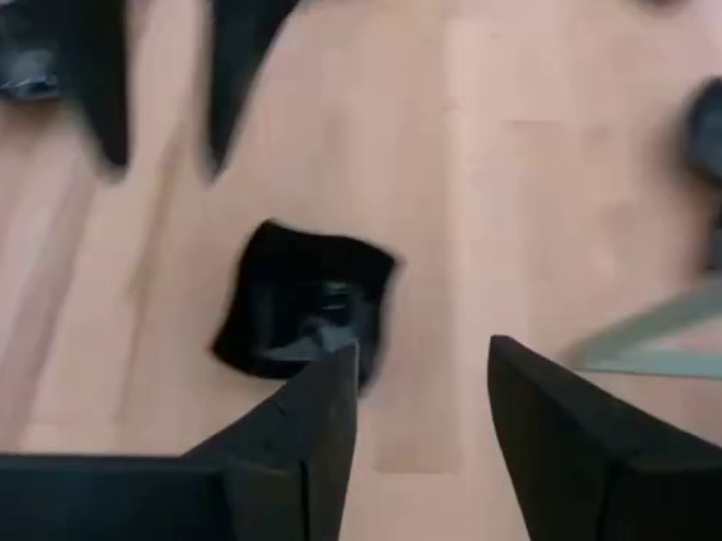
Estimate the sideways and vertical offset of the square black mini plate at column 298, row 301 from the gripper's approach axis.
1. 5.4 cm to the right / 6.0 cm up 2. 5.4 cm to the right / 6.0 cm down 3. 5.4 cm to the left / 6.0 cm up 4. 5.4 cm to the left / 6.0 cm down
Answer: 4.
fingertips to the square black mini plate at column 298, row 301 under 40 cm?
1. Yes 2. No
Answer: 1.
